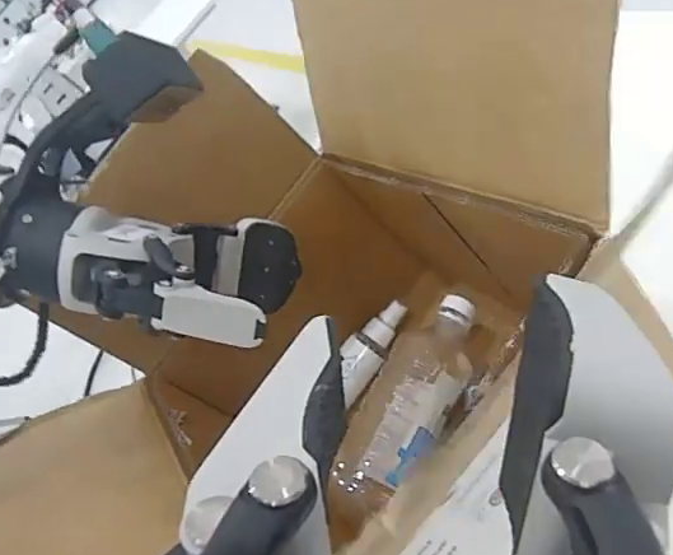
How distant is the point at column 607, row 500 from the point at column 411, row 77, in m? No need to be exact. 0.30 m.
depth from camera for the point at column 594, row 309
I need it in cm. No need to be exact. 10 cm.
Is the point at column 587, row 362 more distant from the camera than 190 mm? No.
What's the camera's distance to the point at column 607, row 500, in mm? 75 mm.
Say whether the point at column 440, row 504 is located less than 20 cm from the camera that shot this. No.
